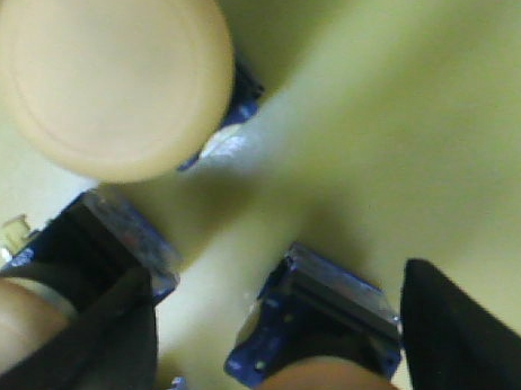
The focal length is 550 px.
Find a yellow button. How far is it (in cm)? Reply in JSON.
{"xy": [114, 53], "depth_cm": 9.0}
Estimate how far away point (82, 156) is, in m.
0.093
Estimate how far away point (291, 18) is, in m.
0.158
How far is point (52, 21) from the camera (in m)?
0.090
